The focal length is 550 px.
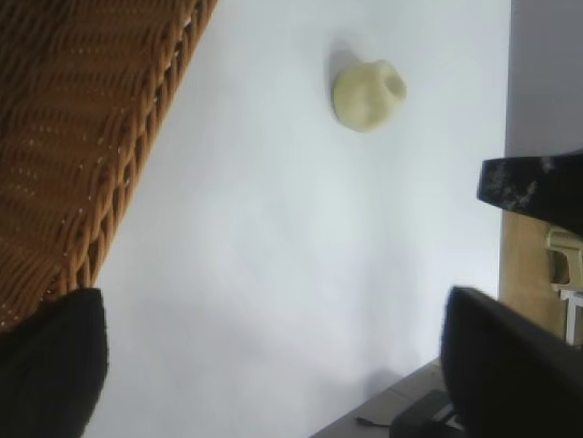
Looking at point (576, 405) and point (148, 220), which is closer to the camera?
point (576, 405)

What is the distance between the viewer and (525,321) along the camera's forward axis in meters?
0.103

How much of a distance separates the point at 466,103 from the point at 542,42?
0.210 meters

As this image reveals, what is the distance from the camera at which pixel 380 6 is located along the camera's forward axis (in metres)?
0.491

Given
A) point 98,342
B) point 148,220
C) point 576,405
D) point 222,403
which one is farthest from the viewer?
point 222,403

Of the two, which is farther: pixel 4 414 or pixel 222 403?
pixel 222 403

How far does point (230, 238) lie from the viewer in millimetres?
404

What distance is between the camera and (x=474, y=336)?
0.110 meters

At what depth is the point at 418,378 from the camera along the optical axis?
0.606 m

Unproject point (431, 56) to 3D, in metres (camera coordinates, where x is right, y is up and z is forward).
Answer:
(0.139, 0.163, 0.556)

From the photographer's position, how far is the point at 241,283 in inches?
16.44

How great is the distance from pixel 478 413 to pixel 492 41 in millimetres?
615

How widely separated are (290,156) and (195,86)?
101mm

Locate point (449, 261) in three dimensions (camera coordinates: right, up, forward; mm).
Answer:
(179, -48, 634)

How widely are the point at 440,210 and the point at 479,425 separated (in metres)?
0.516

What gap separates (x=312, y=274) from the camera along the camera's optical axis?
0.473 metres

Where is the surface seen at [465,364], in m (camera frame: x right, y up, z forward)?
(0.035, -0.030, 0.114)

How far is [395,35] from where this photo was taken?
511mm

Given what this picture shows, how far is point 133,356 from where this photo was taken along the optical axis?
0.360 meters

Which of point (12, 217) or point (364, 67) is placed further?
point (364, 67)

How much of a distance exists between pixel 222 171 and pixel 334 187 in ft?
0.399

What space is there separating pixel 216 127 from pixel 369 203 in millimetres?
189

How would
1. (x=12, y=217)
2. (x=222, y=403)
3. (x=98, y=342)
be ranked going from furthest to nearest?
(x=222, y=403), (x=12, y=217), (x=98, y=342)
